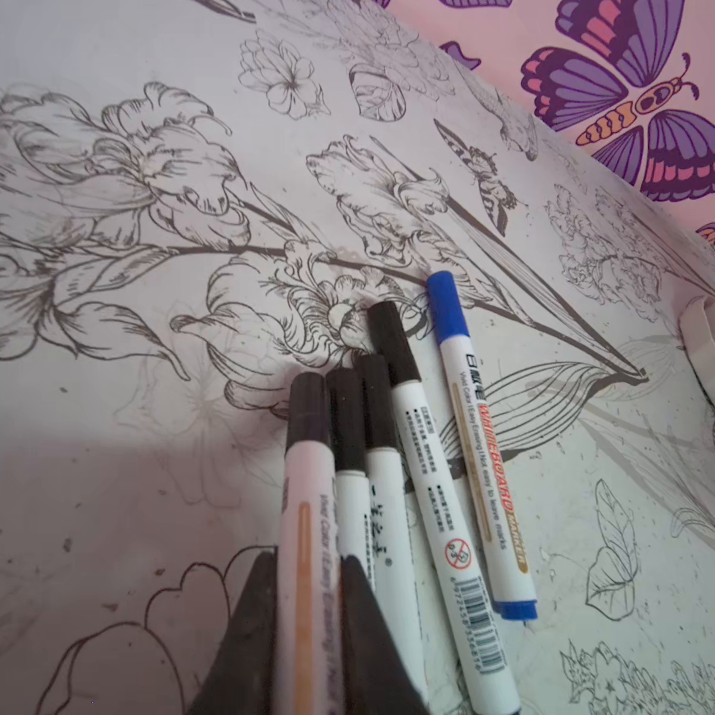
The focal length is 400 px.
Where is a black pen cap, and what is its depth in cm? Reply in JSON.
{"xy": [373, 366], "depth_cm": 15.1}
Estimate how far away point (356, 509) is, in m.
0.120
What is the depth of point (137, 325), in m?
0.127
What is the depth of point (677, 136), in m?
0.454
